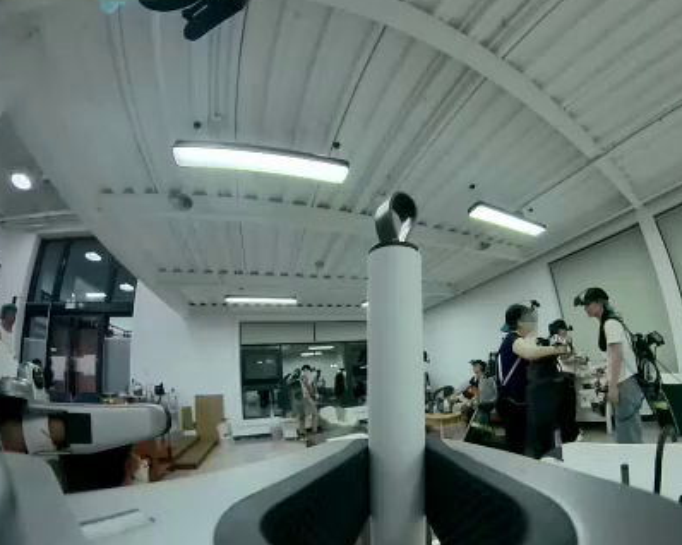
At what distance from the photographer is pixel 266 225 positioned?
291.8 cm

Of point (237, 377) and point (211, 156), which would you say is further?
point (237, 377)

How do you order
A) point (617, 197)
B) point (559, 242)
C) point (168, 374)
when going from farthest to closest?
point (168, 374)
point (559, 242)
point (617, 197)

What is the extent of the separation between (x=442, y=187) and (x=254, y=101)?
5.717ft

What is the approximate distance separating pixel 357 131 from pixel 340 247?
1806mm

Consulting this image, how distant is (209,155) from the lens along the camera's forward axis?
156.6cm

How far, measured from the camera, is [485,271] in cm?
423.3

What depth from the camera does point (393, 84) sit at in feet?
4.78

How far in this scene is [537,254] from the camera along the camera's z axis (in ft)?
10.48

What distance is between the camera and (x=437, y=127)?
171.3 centimetres

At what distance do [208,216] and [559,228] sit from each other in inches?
168.29

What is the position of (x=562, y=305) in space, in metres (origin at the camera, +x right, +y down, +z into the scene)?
(3.207, 0.413, 2.878)

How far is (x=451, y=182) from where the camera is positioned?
2.26 meters

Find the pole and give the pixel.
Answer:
[396, 379]

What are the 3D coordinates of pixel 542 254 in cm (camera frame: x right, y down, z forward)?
(312.3, -37.6, 330.7)

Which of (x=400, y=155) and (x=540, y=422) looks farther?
(x=400, y=155)

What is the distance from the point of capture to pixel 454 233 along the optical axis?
307.6 cm

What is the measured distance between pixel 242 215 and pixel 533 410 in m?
2.74
